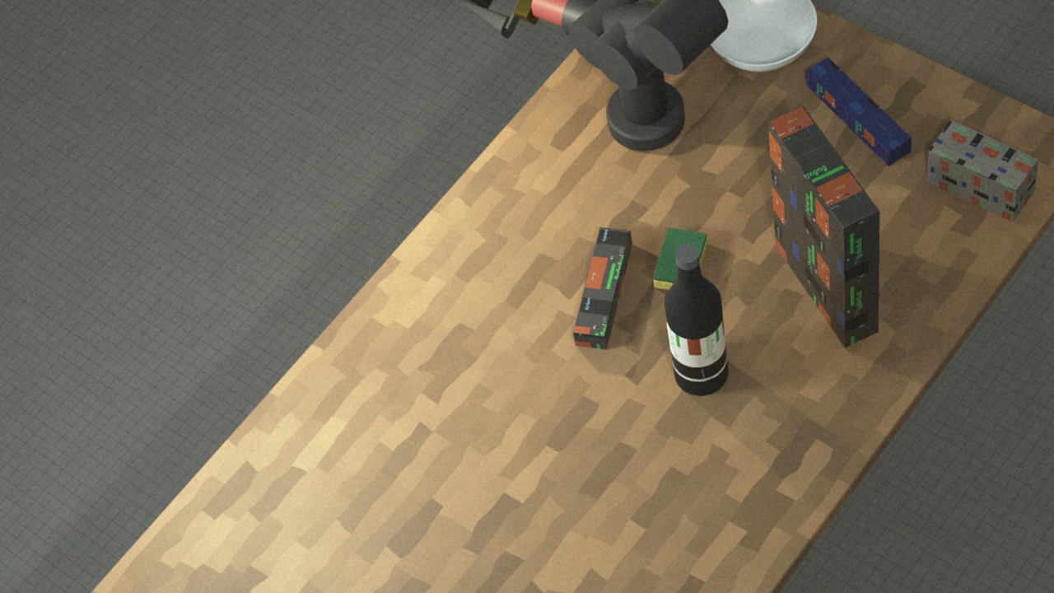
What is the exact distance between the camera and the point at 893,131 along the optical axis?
3189 millimetres

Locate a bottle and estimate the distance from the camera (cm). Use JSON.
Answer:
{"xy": [696, 328], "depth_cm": 288.3}

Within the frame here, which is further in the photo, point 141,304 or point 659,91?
point 141,304

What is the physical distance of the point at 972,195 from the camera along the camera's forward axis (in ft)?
10.269

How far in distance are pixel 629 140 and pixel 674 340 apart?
43.7 cm

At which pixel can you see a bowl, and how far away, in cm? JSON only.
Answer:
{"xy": [766, 33], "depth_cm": 335.9}

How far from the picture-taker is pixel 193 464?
152.94 inches

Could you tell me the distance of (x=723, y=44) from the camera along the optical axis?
10.973 feet

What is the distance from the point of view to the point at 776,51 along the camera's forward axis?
3337 millimetres

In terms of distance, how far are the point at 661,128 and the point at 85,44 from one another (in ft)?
5.449

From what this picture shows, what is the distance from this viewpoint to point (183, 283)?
4.101m

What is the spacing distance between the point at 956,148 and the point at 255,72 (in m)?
1.722

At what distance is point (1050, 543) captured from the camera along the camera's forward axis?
11.779 feet

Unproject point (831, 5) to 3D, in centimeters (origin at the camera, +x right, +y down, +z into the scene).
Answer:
(59.5, -57.0, 426.3)

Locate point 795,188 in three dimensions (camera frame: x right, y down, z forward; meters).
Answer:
(0.360, -0.145, 2.919)

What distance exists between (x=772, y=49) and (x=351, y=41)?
1.269 metres

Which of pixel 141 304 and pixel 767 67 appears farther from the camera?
pixel 141 304

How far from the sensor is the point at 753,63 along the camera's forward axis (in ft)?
10.925

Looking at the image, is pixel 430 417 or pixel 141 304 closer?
pixel 430 417
